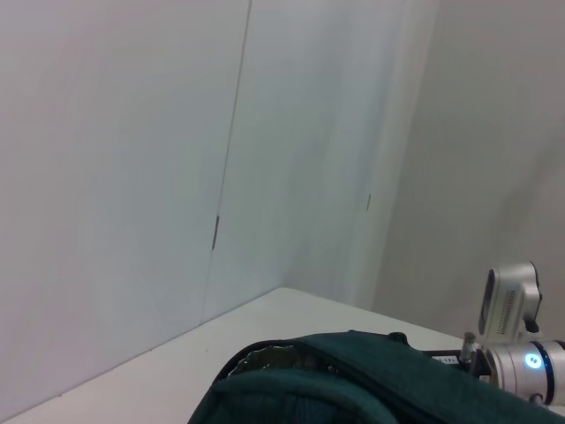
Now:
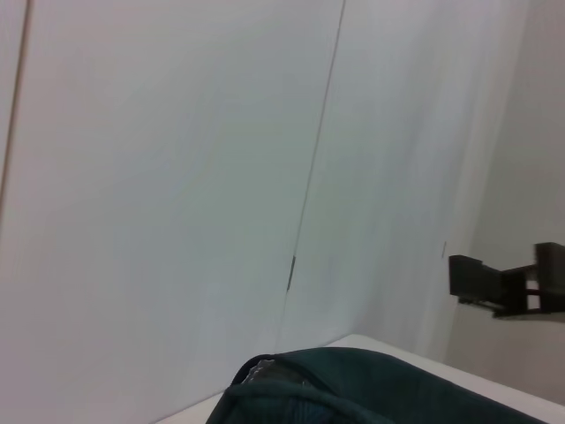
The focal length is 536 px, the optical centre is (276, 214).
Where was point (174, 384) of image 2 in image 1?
[98, 347]
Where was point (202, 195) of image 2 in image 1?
[114, 159]
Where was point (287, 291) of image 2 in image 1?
[212, 250]
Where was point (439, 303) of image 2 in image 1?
[365, 252]
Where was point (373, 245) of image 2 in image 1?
[298, 200]
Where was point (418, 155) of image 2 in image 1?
[339, 111]
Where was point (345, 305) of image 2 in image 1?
[272, 260]
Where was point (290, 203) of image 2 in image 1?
[210, 163]
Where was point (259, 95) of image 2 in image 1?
[169, 54]
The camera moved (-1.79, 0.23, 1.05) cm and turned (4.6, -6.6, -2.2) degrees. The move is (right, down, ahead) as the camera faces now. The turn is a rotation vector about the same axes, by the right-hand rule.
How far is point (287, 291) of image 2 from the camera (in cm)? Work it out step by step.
Same point in image 1: (212, 250)
Lens distortion: small
Without the rotation = (212, 250) rotated by (-4.6, 6.6, 2.2) degrees = (272, 292)
Disparity in x = 272 - 287 = -15 px
Pixels from centre = 272 - 276 = -4 px
Depth = (focal length × move right - pixels from centre × move ahead) / disparity = (536 × (-1.79) - (-4) × 1.05) / (-15) = (-959.44 - (-4.2)) / (-15) = -955.24 / (-15) = 63.7 cm
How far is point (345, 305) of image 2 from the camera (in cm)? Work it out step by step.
Same point in image 1: (272, 260)
Lens distortion: small
Without the rotation = (272, 260) rotated by (-4.6, 6.6, 2.2) degrees = (332, 305)
Disparity in x = 332 - 345 = -13 px
Pixels from centre = 332 - 276 = 56 px
Depth = (focal length × move right - pixels from centre × move ahead) / disparity = (536 × (-1.79) - 56 × 1.05) / (-13) = (-959.44 - 58.8) / (-13) = -1018.24 / (-13) = 78.3 cm
